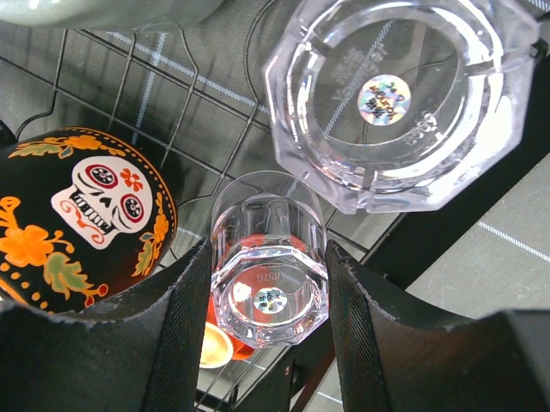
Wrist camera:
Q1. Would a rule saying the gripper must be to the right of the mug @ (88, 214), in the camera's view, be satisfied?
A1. yes

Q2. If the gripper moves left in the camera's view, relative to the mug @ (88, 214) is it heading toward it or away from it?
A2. toward it

